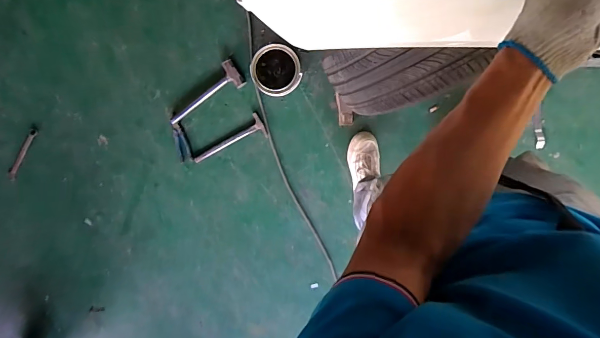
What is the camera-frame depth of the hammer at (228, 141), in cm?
138.2
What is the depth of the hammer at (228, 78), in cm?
136.4
